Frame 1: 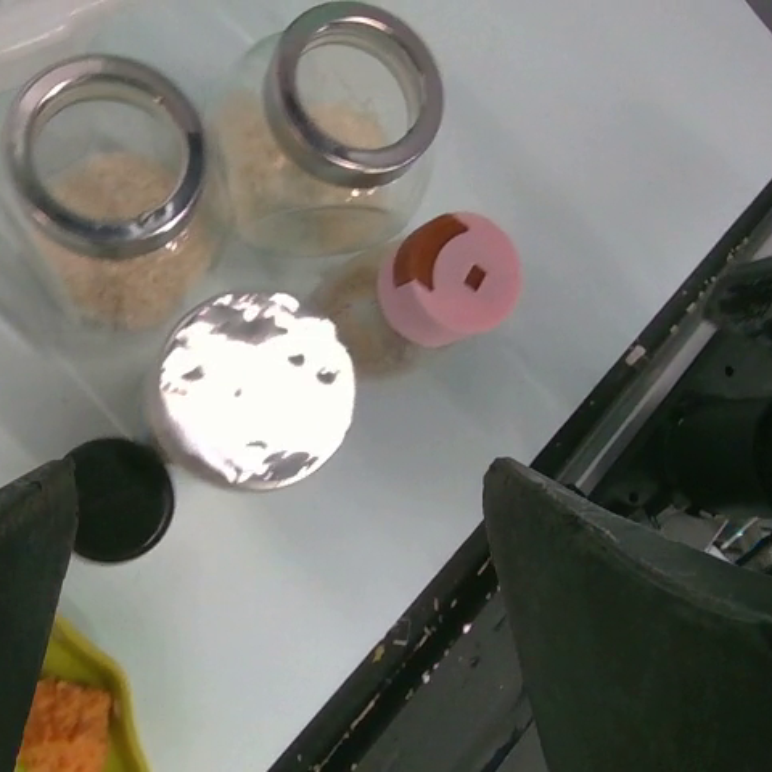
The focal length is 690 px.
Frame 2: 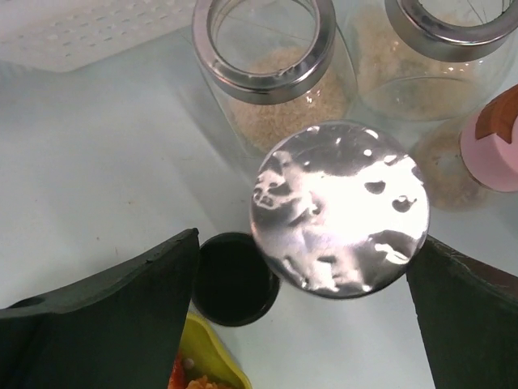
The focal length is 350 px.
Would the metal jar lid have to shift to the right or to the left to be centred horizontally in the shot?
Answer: left
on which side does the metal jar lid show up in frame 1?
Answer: left
